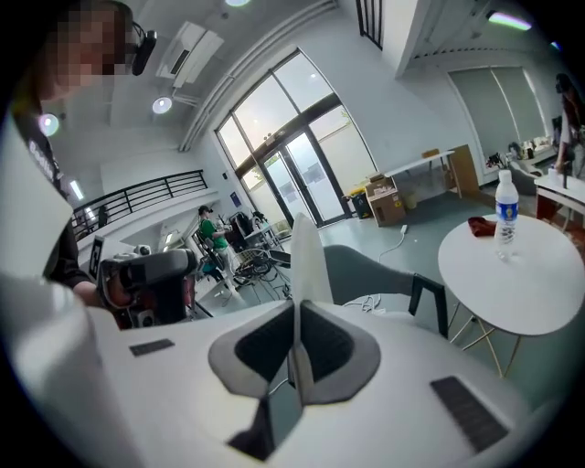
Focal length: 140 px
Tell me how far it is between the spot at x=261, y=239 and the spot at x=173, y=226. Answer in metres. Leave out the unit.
3.79
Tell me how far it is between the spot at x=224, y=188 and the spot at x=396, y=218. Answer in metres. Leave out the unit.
4.45
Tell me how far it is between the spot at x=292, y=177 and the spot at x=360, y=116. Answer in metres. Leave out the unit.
2.02
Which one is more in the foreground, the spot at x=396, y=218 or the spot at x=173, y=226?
spot at x=396, y=218
